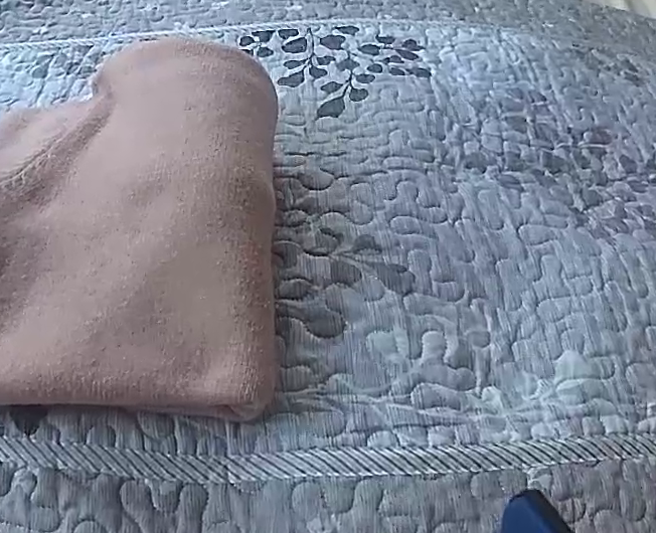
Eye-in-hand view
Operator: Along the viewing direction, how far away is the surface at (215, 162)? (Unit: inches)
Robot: about 14.5 inches
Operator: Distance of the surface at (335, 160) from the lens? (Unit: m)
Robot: about 0.488 metres
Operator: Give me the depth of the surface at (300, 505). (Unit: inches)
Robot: about 12.9 inches
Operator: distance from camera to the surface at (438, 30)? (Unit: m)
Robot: about 0.645 metres
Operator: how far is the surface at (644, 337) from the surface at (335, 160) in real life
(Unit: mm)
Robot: about 271 millimetres
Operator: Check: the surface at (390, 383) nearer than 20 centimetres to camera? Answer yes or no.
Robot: no
